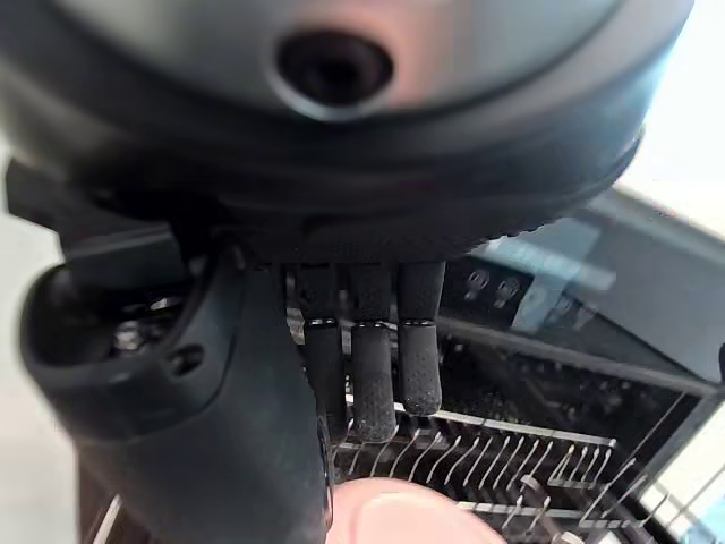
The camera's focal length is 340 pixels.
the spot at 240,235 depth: 6.5 centimeters
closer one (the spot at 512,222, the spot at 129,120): The spot at 129,120
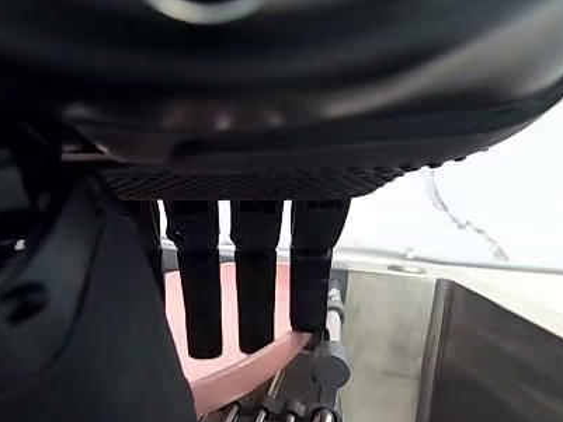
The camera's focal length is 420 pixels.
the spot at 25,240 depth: 5.2 centimeters
